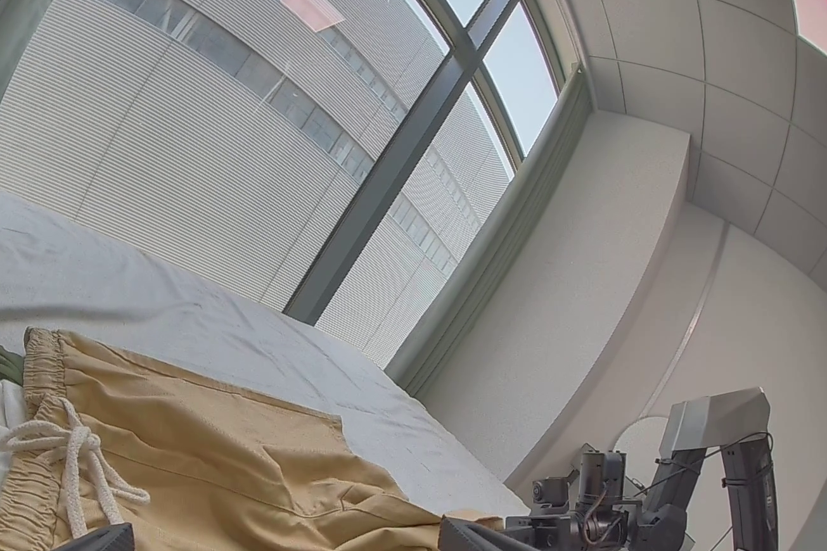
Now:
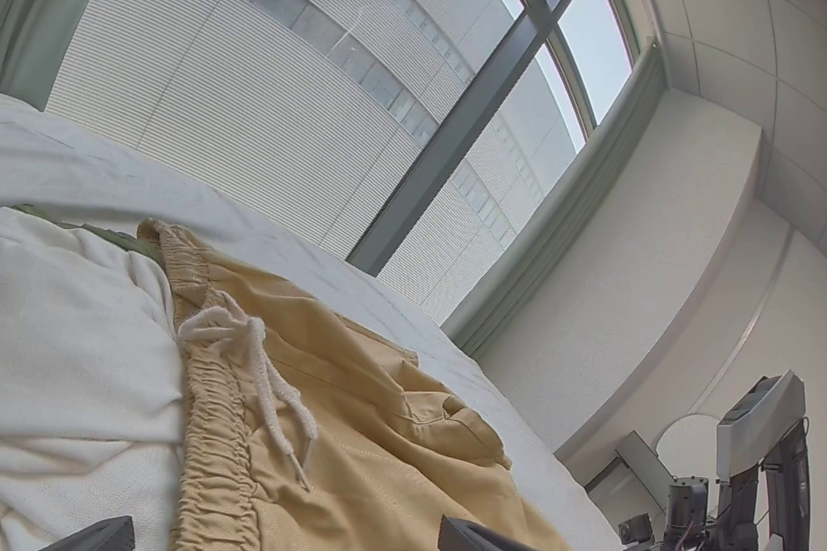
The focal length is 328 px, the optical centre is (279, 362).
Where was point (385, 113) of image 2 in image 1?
[326, 156]
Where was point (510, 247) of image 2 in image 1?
[450, 280]
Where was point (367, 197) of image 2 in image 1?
[304, 244]
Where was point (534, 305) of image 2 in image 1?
[479, 332]
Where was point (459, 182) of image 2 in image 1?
[394, 221]
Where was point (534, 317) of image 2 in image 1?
[480, 344]
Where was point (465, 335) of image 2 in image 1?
[411, 372]
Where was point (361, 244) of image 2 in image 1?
[300, 291]
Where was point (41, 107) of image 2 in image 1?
out of view
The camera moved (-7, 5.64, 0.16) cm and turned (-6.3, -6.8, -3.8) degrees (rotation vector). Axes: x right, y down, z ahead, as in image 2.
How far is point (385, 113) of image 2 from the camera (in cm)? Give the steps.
Same point in image 1: (326, 156)
Lens distortion: too large to triangulate
Depth by eye ≈ 109.4 cm
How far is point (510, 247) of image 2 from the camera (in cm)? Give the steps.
Same point in image 1: (450, 280)
Lens distortion: too large to triangulate
Depth by eye ≈ 150.5 cm
